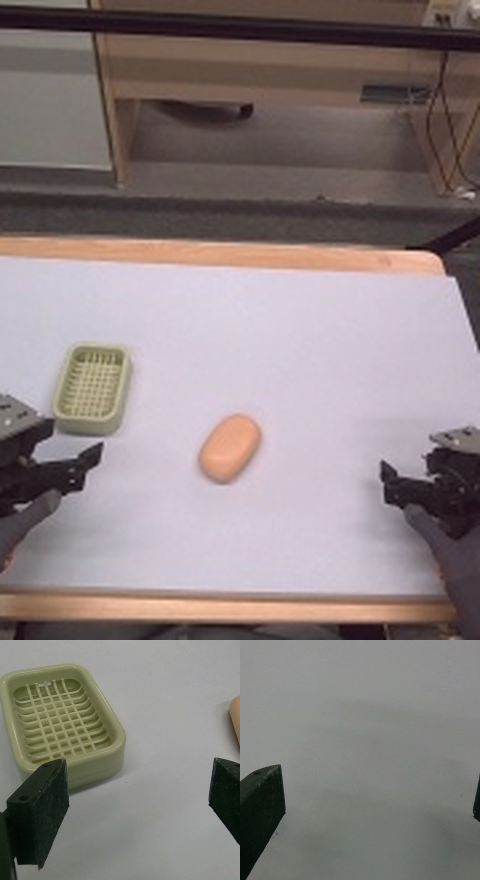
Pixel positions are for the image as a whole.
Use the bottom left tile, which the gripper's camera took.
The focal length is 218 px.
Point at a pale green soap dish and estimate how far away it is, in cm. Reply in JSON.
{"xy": [60, 725], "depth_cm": 19.1}
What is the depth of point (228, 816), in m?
0.08
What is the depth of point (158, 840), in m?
0.16
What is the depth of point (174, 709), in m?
0.24
